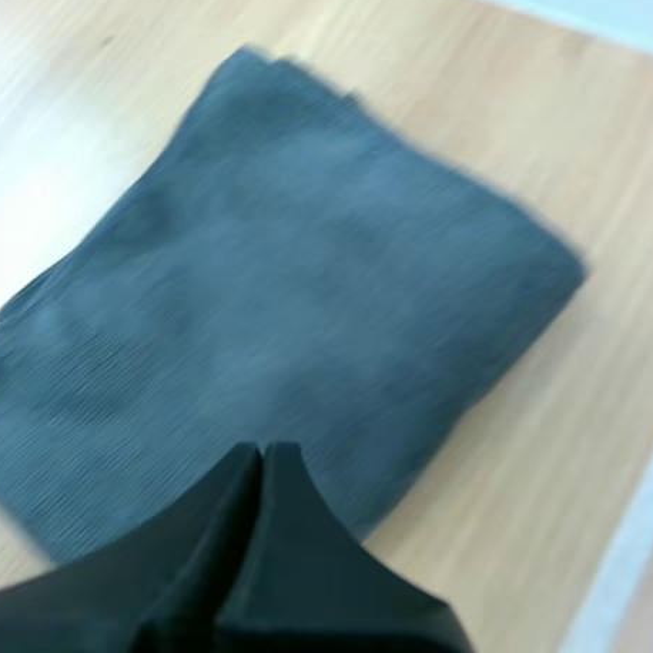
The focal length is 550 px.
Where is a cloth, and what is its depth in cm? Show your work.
Position in the image: (300, 281)
Endpoints: (55, 560), (426, 157)
Apparent span = sqrt((426 - 55)^2 + (560 - 157)^2) = 548 px
Real span ≈ 20.4 cm
Distance = focal length * real span / apparent span = 550 * 20.4 / 548 = 20.5 cm
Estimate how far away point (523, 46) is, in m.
0.27
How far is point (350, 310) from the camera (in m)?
0.20
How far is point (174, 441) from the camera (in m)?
0.21
